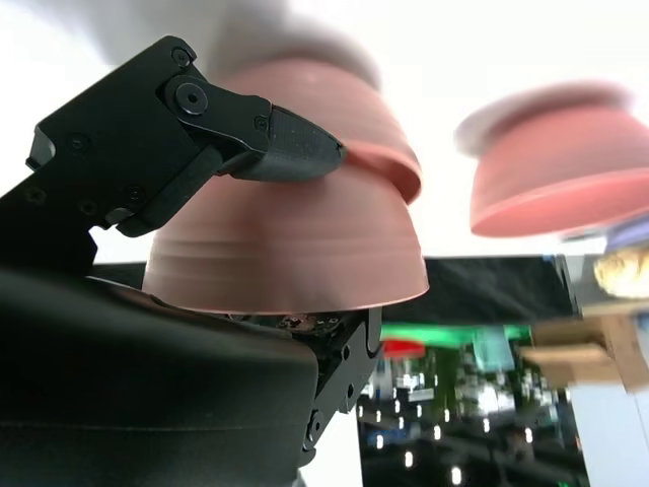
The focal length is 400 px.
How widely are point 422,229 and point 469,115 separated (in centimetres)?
26.6

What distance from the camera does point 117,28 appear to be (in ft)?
0.506

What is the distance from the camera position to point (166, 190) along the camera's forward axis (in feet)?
0.258

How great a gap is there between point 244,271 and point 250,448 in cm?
5.4

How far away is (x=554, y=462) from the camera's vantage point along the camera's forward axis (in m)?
3.793

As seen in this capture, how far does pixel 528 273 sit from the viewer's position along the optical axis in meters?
0.879

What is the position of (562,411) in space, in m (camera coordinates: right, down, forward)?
(2.234, 1.570, 3.757)

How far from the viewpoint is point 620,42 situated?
0.201 meters

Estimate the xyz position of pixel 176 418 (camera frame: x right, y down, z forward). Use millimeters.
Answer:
(-23, 27, 61)

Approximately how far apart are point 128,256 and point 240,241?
0.402 metres

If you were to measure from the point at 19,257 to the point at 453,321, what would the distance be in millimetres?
864

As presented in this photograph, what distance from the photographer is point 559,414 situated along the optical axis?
3.773 m

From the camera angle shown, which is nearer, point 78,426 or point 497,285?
point 78,426

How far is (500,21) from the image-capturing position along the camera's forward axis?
0.177m

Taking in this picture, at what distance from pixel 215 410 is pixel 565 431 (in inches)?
183.08

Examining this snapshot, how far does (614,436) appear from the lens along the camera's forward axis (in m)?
1.878

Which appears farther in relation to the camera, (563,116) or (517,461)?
(517,461)

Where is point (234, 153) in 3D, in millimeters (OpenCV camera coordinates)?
(-22, -22, 94)

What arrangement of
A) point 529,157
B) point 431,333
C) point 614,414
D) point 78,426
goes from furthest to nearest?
1. point 614,414
2. point 431,333
3. point 529,157
4. point 78,426

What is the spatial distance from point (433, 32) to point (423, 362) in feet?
11.601

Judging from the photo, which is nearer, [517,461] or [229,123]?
[229,123]

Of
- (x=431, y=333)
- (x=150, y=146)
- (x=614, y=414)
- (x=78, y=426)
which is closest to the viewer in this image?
(x=78, y=426)

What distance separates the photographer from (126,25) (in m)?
0.154
